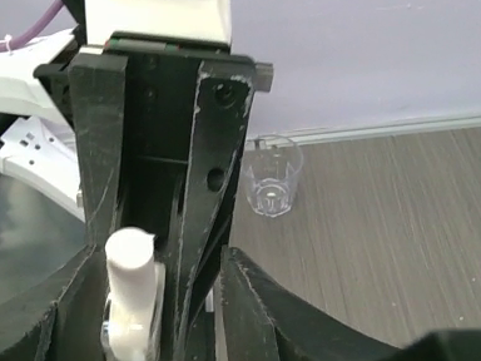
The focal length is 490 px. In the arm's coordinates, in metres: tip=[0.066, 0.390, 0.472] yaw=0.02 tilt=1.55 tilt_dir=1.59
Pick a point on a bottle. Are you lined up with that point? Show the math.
Bottle: at (130, 303)
Where the gripper would land if lowered straight down: (164, 266)
Error right in the picture ≈ -0.014 m
Error up in the picture ≈ -0.004 m
Picture right, in the arm's axes = (cos(yaw), sin(yaw)) = (cos(0.02), sin(0.02)) = (1.000, 0.020)
Picture up, in the arm's axes = (-sin(yaw), cos(yaw)) = (-0.020, 1.000)
Move = error right × picture right + error up × picture up = -0.014 × (1.000, 0.020) + (-0.004) × (-0.020, 1.000) = (-0.014, -0.004) m
New position = tip + move = (0.066, 0.390) + (-0.014, -0.004) = (0.052, 0.386) m
Distance to move = √((-0.014)² + (-0.004)²) = 0.015 m
Lined up (within 0.02 m)? 0.015 < 0.02, so yes
